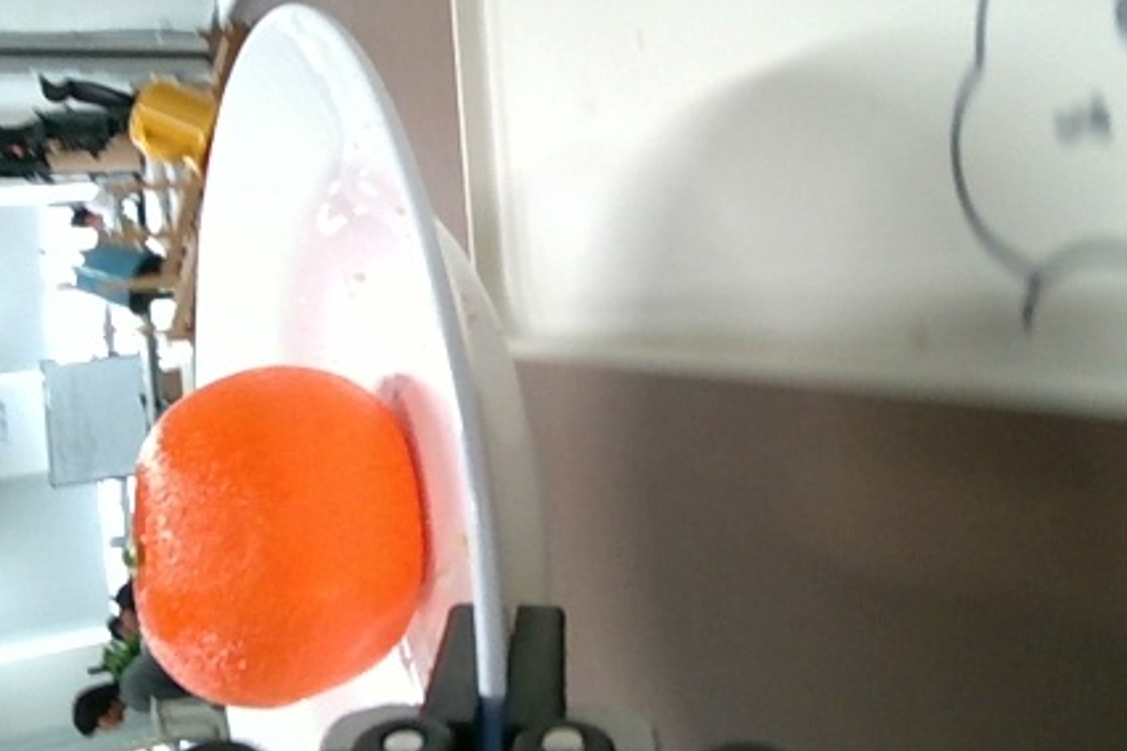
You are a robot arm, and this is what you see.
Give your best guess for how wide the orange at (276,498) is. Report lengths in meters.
It's about 0.058 m across.
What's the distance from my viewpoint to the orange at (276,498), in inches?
The depth is 8.1 in.
